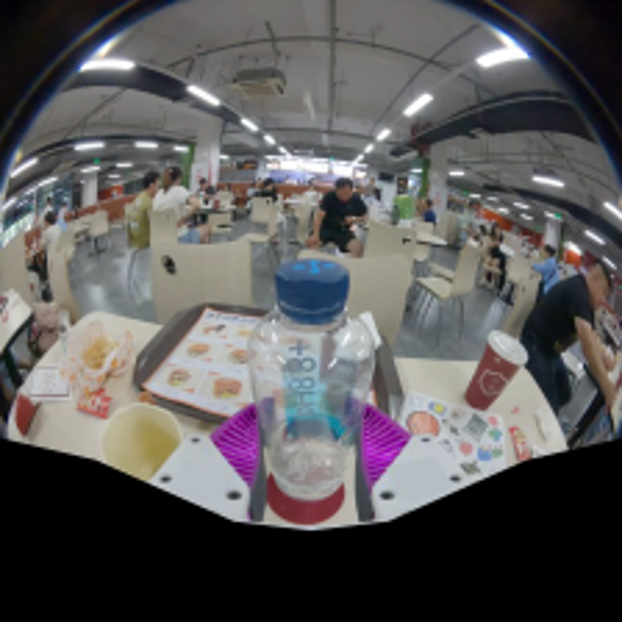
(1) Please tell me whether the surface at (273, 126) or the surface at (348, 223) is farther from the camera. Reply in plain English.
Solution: Of the surface at (273, 126) and the surface at (348, 223), the camera is farther from the surface at (273, 126).
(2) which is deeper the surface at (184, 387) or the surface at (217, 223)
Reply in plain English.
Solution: Of the surface at (184, 387) and the surface at (217, 223), the more remote from the camera is the surface at (217, 223).
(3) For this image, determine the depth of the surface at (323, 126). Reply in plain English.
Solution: In this image, the depth of the surface at (323, 126) is roughly 5.33 m.
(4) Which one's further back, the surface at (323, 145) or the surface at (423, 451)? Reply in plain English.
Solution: Seen from the camera, of the surface at (323, 145) and the surface at (423, 451) the further one is the surface at (323, 145).
